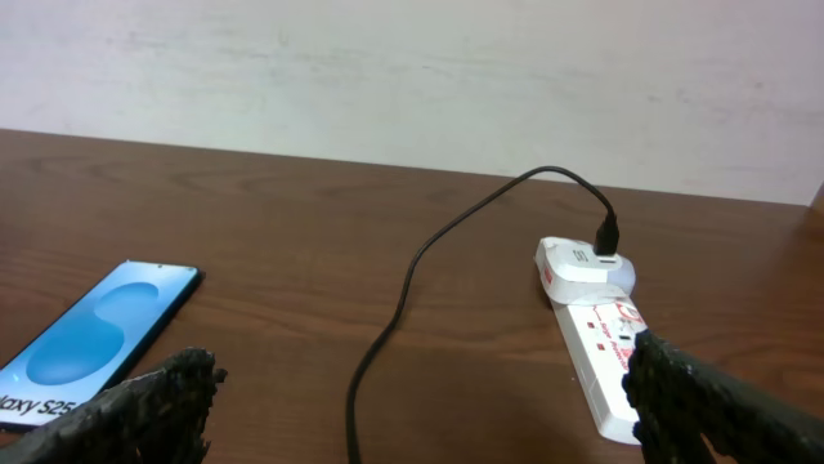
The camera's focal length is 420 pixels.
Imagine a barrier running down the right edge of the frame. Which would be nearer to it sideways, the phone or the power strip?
The power strip.

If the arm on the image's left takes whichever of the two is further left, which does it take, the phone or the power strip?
The phone.

